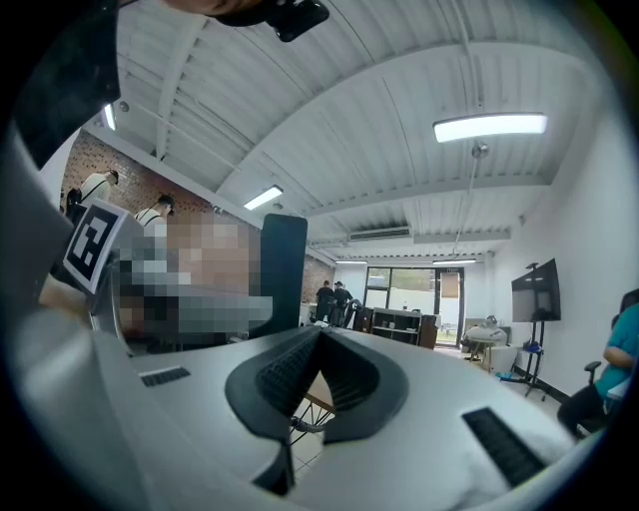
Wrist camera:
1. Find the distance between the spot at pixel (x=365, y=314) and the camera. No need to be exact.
~7 feet
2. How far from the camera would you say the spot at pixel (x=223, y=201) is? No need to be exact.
~10 feet
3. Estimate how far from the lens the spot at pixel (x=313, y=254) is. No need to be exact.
~17 feet
